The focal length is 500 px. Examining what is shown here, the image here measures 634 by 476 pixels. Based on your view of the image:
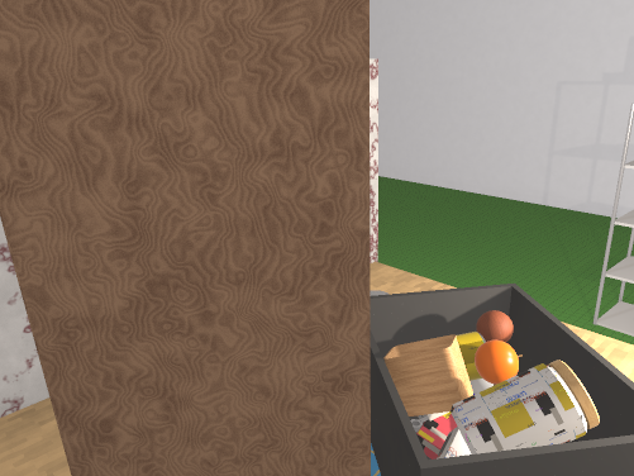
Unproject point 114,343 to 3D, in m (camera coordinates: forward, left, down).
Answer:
(0.374, 0.151, 0.079)

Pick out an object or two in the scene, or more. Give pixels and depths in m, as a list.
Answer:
- ball (495, 325): 0.788 m
- jar (527, 410): 0.553 m
- bin (429, 375): 0.669 m

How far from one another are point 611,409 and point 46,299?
2.179ft

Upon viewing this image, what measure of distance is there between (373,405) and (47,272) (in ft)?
1.672

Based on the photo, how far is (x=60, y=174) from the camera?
1.089 ft

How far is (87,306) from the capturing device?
363mm

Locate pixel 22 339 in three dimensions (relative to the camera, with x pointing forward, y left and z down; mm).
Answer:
(865, 507, 176)

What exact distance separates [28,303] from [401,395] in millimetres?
492

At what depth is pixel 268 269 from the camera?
0.367 meters

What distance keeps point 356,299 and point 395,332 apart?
538 millimetres

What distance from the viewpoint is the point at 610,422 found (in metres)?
0.646

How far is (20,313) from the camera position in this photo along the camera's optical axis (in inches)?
33.67

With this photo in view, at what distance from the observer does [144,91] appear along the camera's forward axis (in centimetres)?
32.1

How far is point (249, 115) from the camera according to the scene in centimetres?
33.2

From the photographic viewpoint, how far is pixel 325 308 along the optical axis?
382mm
